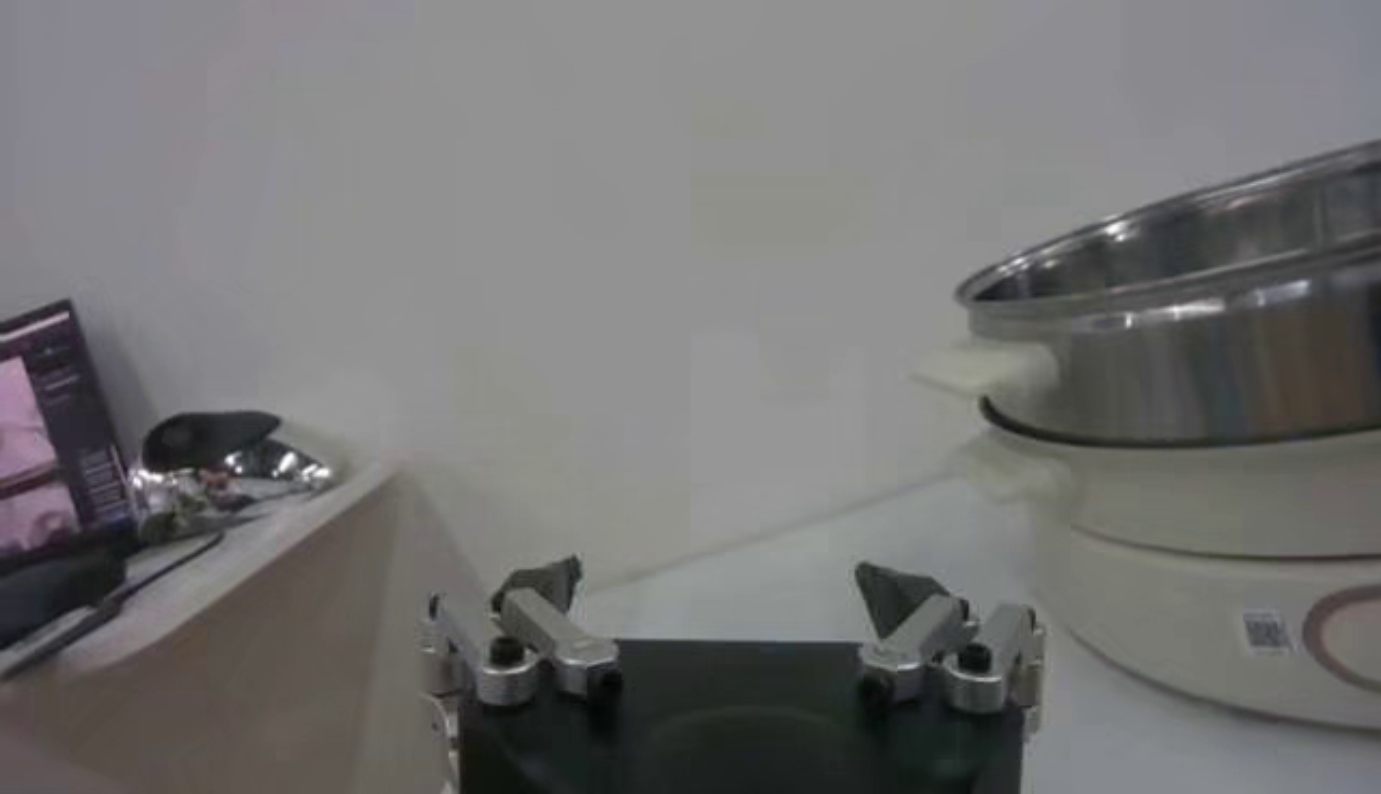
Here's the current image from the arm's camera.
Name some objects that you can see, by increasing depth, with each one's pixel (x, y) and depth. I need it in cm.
1. shiny silver black object: [1243, 311], 27.6 cm
2. white electric cooker: [1181, 395], 30.0 cm
3. shiny silver black object: [264, 475], 67.3 cm

